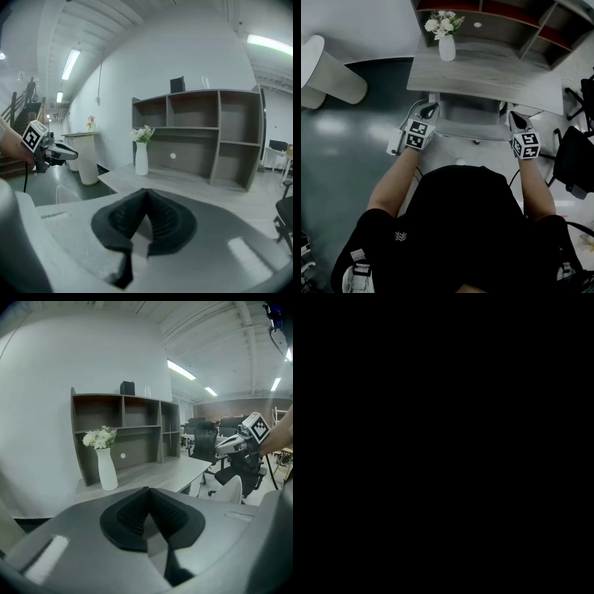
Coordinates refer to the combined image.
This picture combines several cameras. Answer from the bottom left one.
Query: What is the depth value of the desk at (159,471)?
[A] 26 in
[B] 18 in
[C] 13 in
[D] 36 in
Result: A
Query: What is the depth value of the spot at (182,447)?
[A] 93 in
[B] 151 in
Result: B
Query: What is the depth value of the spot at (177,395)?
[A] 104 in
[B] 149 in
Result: B
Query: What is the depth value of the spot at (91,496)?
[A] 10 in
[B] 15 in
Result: B
